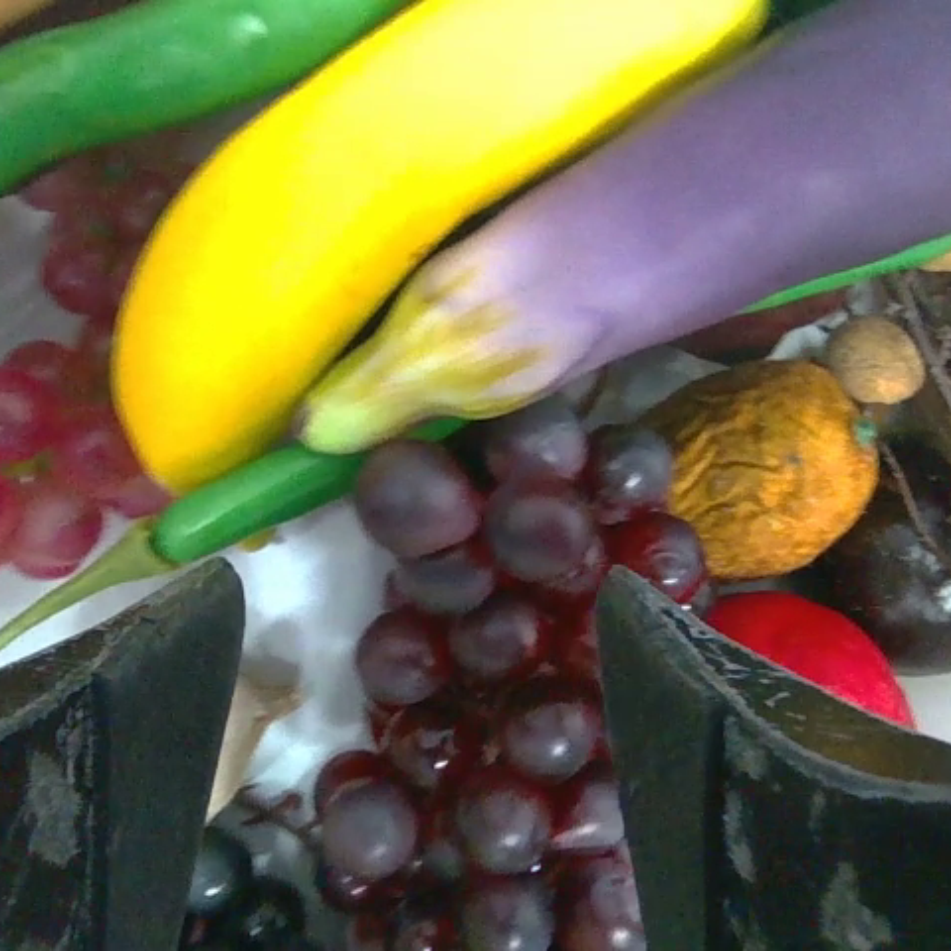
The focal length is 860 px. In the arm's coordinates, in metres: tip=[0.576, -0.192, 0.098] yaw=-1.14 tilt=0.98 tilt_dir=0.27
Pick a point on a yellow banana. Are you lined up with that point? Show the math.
Yellow banana: at (407, 189)
Spot straight below the gripper: (404, 578)
Error right in the image: about -0.006 m
Error up in the image: about 0.063 m
Image right, in the arm's axes = (cos(yaw), sin(yaw)) = (cos(-1.14), sin(-1.14)) = (0.418, -0.909)
Image up, in the arm's axes = (-sin(yaw), cos(yaw)) = (0.909, 0.418)
Move = error right * image right + error up * image up = -0.006 * (0.418, -0.909) + 0.063 * (0.909, 0.418) = (0.055, 0.032) m
Goal = tip + move = (0.576, -0.192) + (0.055, 0.032) = (0.631, -0.160) m
Length of the move = sqrt(0.055^2 + 0.032^2) = 0.064 m
Lined up (within 0.02 m)? 0.064 >= 0.02, so no
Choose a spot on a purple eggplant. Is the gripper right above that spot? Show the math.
Purple eggplant: at (843, 159)
Spot straight below the gripper: (404, 578)
Error right in the image: about 0.063 m
Error up in the image: about 0.070 m
Image right, in the arm's axes = (cos(yaw), sin(yaw)) = (cos(-1.14), sin(-1.14)) = (0.418, -0.909)
Image up, in the arm's axes = (-sin(yaw), cos(yaw)) = (0.909, 0.418)
Move = error right * image right + error up * image up = 0.063 * (0.418, -0.909) + 0.070 * (0.909, 0.418) = (0.090, -0.028) m
Goal = tip + move = (0.576, -0.192) + (0.090, -0.028) = (0.666, -0.220) m
Length of the move = sqrt(0.090^2 + (-0.028)^2) = 0.094 m
Lined up (within 0.02 m)? 0.094 >= 0.02, so no
